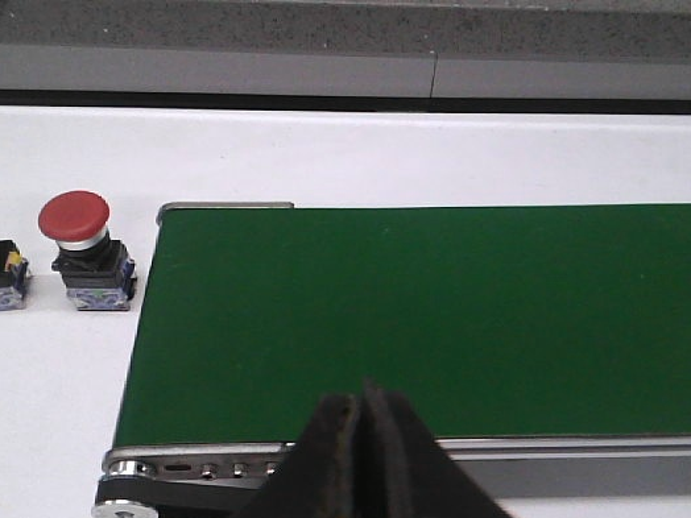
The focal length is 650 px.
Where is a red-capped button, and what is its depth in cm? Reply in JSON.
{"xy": [73, 216], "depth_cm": 36.6}
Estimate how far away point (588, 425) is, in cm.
29.9
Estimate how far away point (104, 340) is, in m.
0.404
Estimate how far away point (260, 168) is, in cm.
50.7
